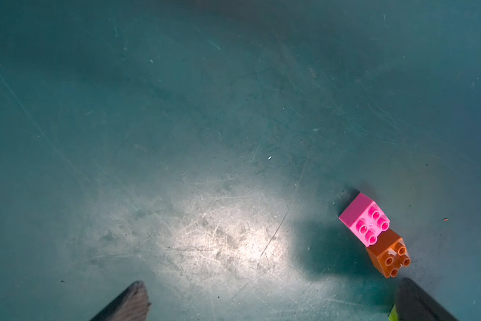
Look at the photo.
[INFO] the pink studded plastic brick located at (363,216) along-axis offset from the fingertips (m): 0.101
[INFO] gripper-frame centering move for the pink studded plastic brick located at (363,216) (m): 0.079 to the right, 0.072 down
